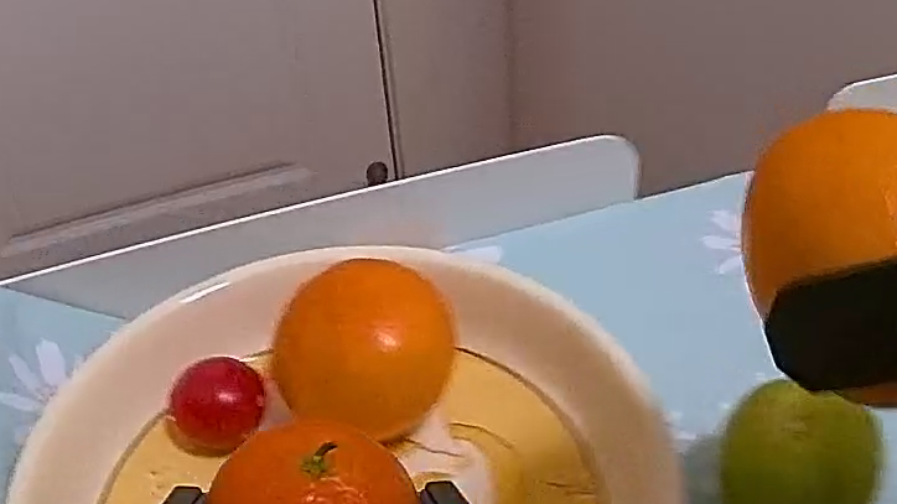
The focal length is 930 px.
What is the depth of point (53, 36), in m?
1.170
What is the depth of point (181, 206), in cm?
139.9
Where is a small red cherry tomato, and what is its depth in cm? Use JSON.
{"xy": [221, 393], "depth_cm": 30.1}
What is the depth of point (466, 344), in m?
0.327
